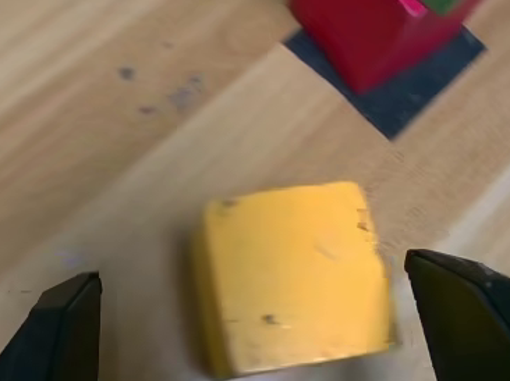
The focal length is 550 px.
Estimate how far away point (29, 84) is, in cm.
16.3
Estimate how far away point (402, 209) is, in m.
0.165
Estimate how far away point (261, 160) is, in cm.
16.4
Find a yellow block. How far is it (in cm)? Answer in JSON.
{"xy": [291, 273], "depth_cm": 12.1}
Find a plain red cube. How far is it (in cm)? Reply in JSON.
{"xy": [372, 29], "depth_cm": 15.5}
